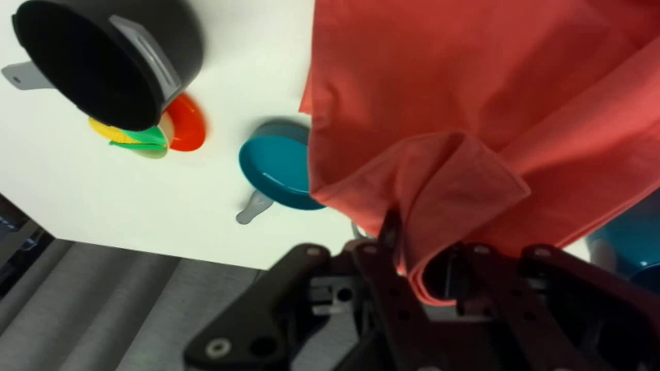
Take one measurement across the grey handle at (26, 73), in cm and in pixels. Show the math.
Real size ≈ 2.8 cm
Endpoints: (26, 61), (28, 90)
Apparent size = √((28 - 26)² + (90 - 61)²) = 29 px
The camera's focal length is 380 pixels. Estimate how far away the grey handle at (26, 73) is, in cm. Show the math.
Distance = focal length · real size / apparent size = 380 · 2.8 / 29 = 36.7 cm
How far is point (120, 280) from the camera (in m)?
1.052
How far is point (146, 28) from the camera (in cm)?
27.3
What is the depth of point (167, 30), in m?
0.292
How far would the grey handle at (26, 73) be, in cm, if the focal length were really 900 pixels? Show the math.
Distance = focal length · real size / apparent size = 900 · 2.8 / 29 = 86.9 cm
